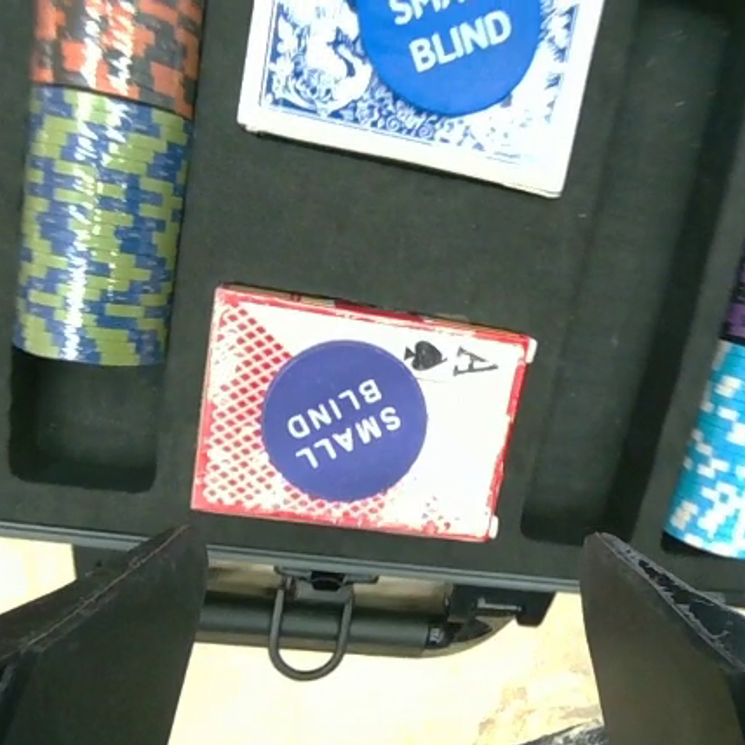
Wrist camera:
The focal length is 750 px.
**gripper to the blue disc @ 453,47: go left or go right?**
right

**how far ahead of the gripper tips is the blue disc @ 453,47 along its axis**
122 millimetres

